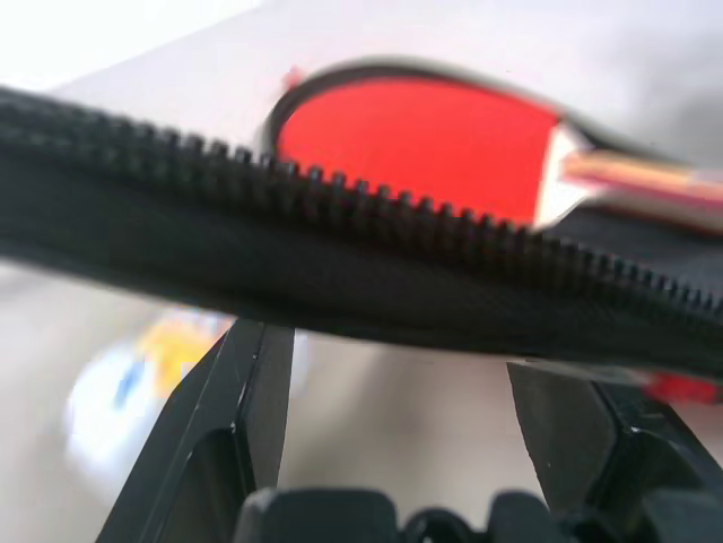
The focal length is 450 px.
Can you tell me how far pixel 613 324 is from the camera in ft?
0.198

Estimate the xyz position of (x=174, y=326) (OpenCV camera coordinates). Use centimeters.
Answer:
(-5.3, 1.5, 12.9)

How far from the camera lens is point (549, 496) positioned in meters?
0.081

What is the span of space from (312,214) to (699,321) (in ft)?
0.180

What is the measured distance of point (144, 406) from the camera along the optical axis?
11.5 cm

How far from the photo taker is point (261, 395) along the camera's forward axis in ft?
0.232

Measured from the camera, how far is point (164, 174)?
1.94 inches

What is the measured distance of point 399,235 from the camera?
0.054 meters

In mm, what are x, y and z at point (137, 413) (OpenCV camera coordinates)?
(-57, 36, 115)

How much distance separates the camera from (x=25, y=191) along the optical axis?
0.049 metres

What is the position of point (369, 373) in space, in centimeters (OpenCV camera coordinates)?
(0.4, 3.2, 14.4)

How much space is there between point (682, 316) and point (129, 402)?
0.122 m

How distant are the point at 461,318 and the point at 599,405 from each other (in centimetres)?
2.9

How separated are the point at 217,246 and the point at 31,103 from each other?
2.6 centimetres

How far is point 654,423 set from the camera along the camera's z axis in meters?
0.064

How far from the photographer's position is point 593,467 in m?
0.068
